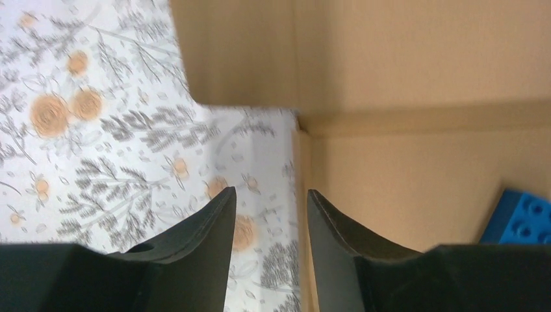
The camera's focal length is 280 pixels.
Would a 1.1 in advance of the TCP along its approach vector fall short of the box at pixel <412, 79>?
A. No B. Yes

B. Yes

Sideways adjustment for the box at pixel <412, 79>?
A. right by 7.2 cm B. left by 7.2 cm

A. right by 7.2 cm

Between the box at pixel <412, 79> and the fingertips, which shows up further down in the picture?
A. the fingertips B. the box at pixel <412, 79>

A. the fingertips

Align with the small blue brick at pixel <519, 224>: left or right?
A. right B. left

A. right

